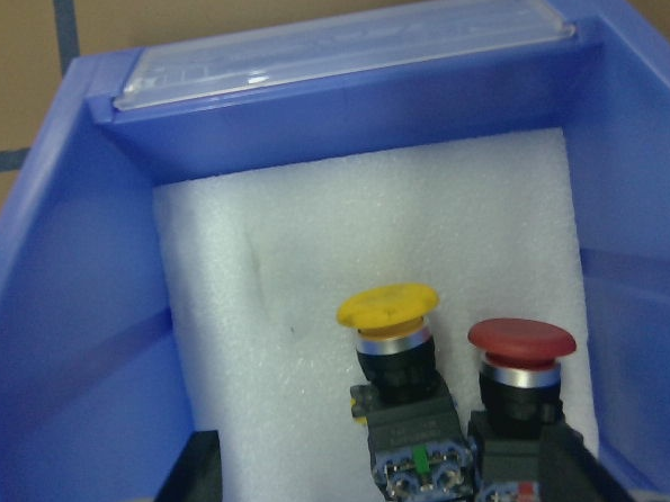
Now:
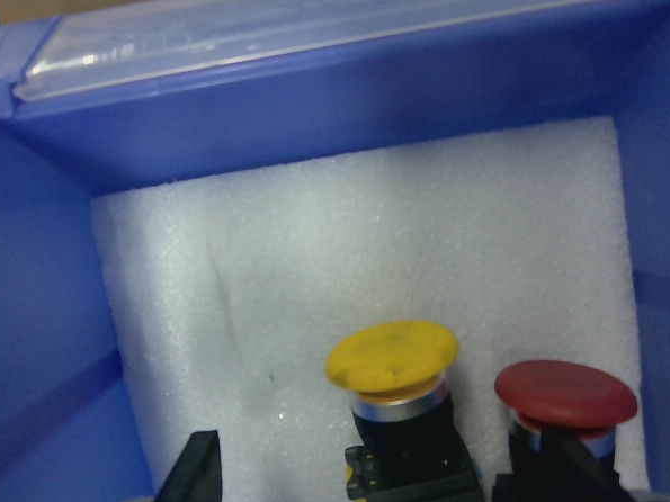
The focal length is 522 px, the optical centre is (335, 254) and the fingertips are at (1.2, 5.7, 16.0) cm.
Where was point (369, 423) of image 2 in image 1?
[370, 357]
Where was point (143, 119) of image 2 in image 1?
[205, 126]
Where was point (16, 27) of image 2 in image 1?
[106, 56]
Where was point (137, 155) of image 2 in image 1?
[197, 154]
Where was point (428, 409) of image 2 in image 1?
[415, 345]
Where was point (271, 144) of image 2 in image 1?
[298, 146]
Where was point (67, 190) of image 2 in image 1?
[137, 180]
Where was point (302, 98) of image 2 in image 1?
[324, 111]
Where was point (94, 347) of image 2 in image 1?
[150, 305]
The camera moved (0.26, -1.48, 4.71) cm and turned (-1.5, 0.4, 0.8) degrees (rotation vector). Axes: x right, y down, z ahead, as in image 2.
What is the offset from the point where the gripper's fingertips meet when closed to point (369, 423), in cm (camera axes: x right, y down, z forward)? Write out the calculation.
Same point in image 1: (370, 357)
Lens distortion: small
Without the rotation = (370, 357) rotated by (1.5, -0.4, -0.8) degrees = (368, 342)
Disparity in y = 342 - 423 = -81 px
Pixels from centre = 342 - 254 = 88 px
Depth = (focal length × move down - pixels from centre × move ahead) / disparity = (522 × (-1.48) - 88 × 4.71) / (-81) = (-772.56 - 414.48) / (-81) = -1187.04 / (-81) = 14.7 cm
Right of the camera = (x - centre x) × depth / focal length = (369 - 335) × 14.7 / 522 = 1.0 cm
Down from the camera = (y - centre y) × depth / focal length = (423 - 254) × 14.7 / 522 = 4.8 cm
From the fingertips = (right, down, depth) - fingertips = (1.0, 4.8, 14.7) - (1.2, 5.7, 16.0) = (-0.2, -0.9, -1.3) cm
Between the fingers? maybe
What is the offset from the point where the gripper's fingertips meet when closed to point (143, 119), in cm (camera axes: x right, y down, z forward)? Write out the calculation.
Same point in image 1: (205, 126)
Lens distortion: small
Without the rotation = (205, 126) rotated by (1.5, -0.4, -0.8) degrees = (198, 113)
Disparity in x = 198 - 143 = 55 px
Pixels from centre = 198 - 335 = -137 px
Depth = (focal length × move right - pixels from centre × move ahead) / disparity = (522 × 0.26 - (-137) × 4.71) / 55 = (135.72 - (-645.27)) / 55 = 780.99 / 55 = 14.2 cm
Right of the camera = (x - centre x) × depth / focal length = (143 - 335) × 14.2 / 522 = -5.2 cm
Down from the camera = (y - centre y) × depth / focal length = (119 - 254) × 14.2 / 522 = -3.7 cm
From the fingertips = (right, down, depth) - fingertips = (-5.2, -3.7, 14.2) - (1.2, 5.7, 16.0) = (-6.4, -9.4, -1.8) cm
Between the fingers? no
